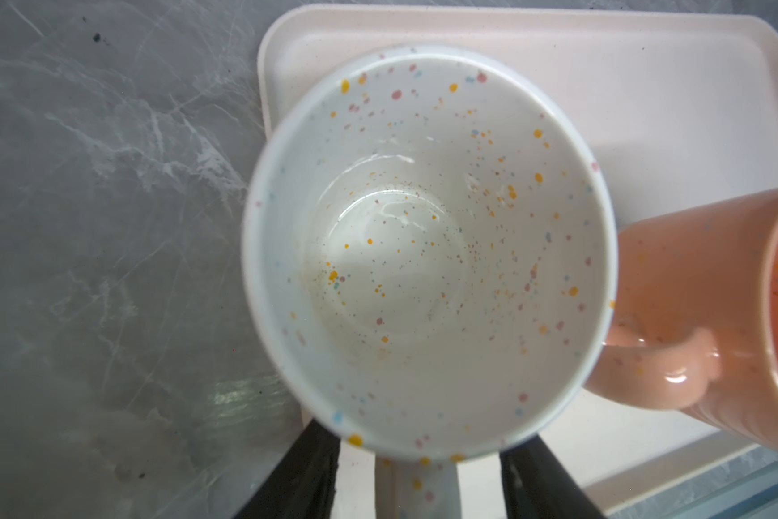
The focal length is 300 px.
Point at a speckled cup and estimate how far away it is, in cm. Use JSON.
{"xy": [431, 238], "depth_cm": 15.8}
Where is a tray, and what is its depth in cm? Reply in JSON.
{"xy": [675, 90], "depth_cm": 21.9}
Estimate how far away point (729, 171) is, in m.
0.22
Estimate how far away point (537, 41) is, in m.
0.20
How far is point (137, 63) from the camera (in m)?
0.15
